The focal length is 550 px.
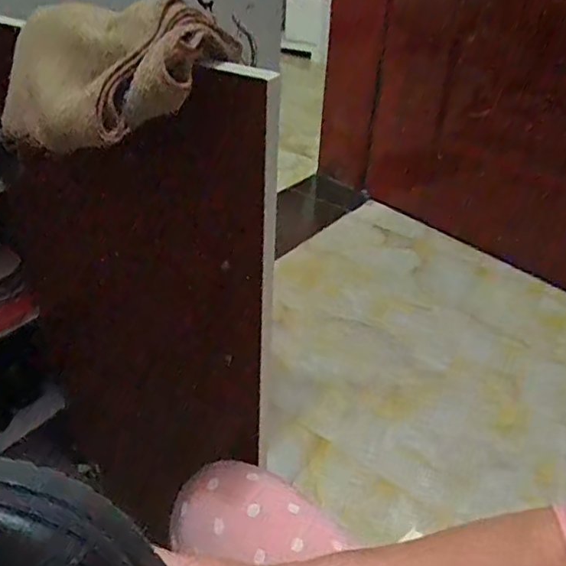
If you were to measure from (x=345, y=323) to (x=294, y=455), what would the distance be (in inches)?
17.07

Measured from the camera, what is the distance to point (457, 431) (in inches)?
45.73

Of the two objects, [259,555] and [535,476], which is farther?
[535,476]

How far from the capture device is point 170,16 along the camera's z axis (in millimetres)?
339

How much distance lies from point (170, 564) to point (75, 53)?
12.48 inches

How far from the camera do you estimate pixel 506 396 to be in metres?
1.274

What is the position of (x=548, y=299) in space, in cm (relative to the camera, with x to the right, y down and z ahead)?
(75.1, 4.7, 157.5)

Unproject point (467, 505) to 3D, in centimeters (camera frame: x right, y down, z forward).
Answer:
(33.3, 40.2, 100.0)

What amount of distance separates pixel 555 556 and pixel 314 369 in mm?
950

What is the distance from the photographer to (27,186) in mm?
530

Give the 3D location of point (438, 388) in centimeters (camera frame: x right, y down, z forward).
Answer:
(35.8, 24.2, 127.3)

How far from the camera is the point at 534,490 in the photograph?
1038mm

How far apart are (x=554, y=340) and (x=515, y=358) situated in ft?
0.337

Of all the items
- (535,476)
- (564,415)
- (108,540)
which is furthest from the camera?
(564,415)

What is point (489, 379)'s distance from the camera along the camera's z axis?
1290mm

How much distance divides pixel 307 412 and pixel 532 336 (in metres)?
0.595

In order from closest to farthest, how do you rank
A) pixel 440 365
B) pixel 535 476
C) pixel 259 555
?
pixel 259 555
pixel 535 476
pixel 440 365

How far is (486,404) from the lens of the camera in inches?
49.26

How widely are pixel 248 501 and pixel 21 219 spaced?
35.8 centimetres

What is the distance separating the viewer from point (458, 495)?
3.340 ft

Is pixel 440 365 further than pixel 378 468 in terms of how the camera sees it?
Yes

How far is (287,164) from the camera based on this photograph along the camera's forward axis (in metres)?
2.210
